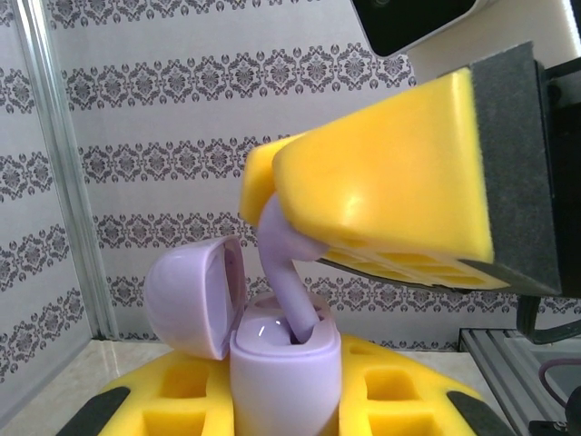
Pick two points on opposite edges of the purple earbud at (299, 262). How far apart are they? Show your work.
Physical size ≈ 1.3 cm
Opposite edges: (267, 278), (324, 251)
Apparent size = √((324 - 267)² + (278 - 251)²) = 63 px
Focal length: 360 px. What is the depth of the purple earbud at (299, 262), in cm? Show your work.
Distance = focal length · physical size / apparent size = 360 · 1.3 / 63 = 7.4 cm
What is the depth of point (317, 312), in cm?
7.4
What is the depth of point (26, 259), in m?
0.60
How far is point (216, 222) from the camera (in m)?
0.67
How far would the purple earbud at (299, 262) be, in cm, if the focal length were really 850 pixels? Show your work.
Distance = focal length · physical size / apparent size = 850 · 1.3 / 63 = 17.5 cm
